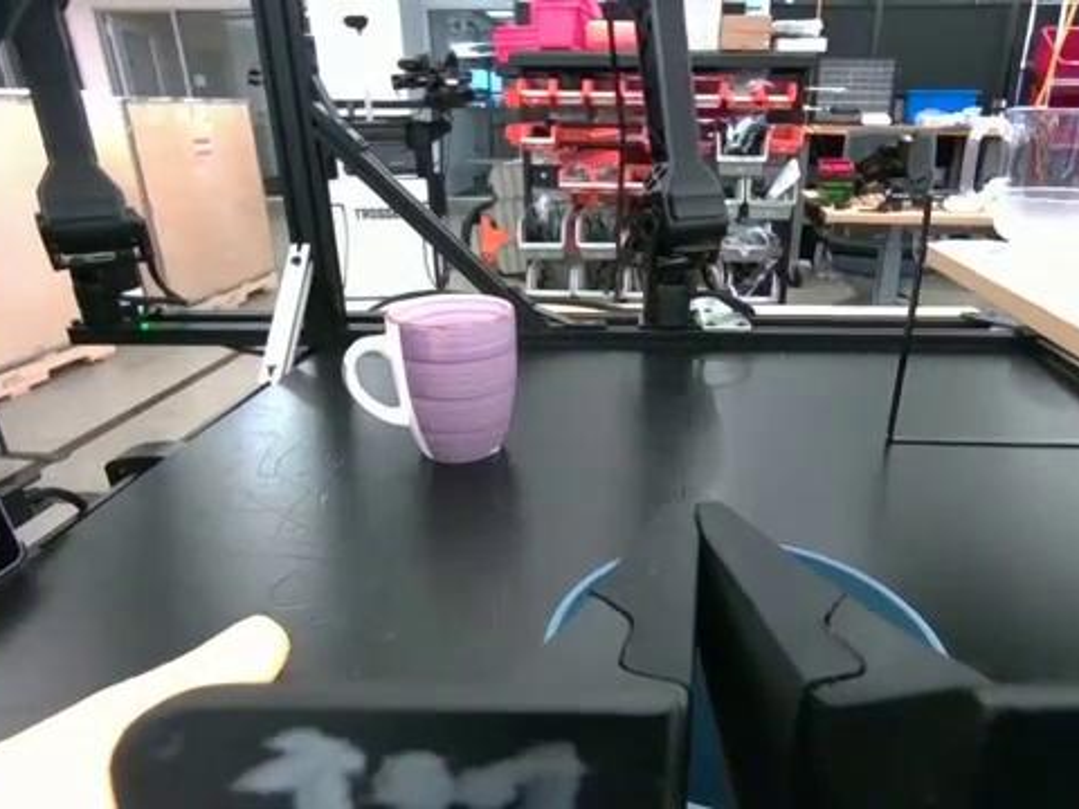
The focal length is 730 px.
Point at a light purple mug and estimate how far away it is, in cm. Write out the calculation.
Location: (448, 340)
Edge pixels: (430, 297), (430, 457)
Apparent size = 457 - 297 = 160 px
Real size ~ 11.3 cm
Depth = focal length * real size / apparent size = 730 * 11.3 / 160 = 51.6 cm
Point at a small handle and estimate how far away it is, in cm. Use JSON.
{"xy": [383, 344], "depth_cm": 50.4}
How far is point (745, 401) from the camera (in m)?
0.623
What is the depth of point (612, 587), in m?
0.076
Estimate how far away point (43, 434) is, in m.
2.511
